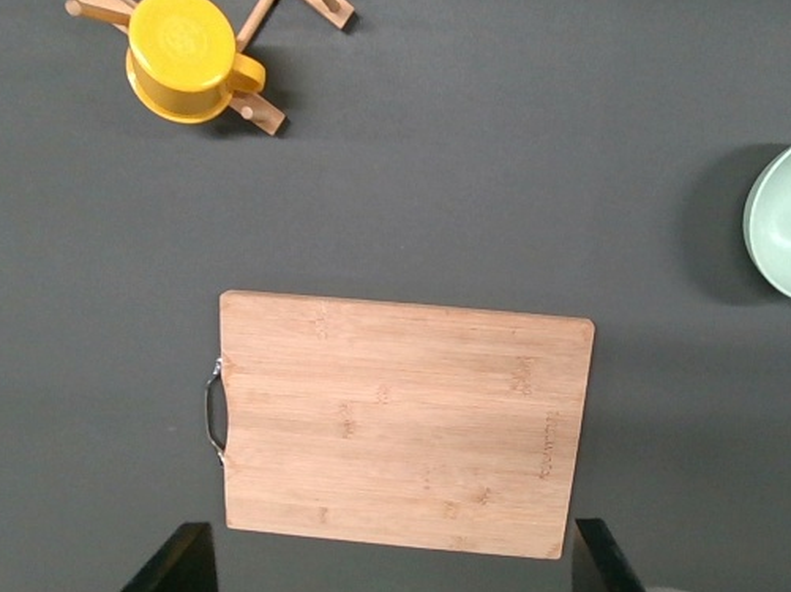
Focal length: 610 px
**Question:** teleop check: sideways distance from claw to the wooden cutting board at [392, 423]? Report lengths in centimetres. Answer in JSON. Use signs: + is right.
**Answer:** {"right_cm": -2.9}

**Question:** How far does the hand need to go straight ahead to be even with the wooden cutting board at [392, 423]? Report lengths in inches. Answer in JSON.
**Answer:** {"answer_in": 15.5}

